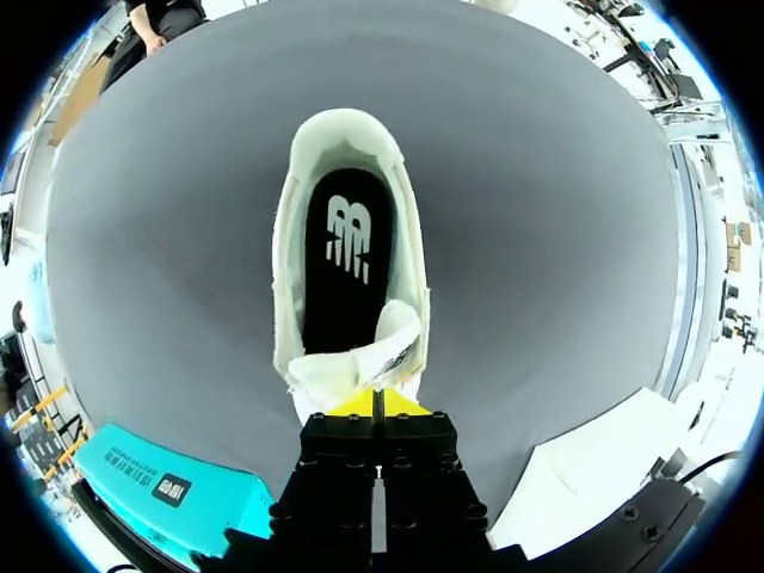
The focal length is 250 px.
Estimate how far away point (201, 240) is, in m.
0.195
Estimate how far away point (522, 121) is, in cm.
19.5
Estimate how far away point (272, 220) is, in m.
0.198
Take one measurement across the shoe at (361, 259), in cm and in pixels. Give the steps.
True size ≈ 8.0 cm
Opposite edges: (272, 261), (423, 259)
Apparent size = √((423 − 272)² + (261 − 259)²) = 151 px
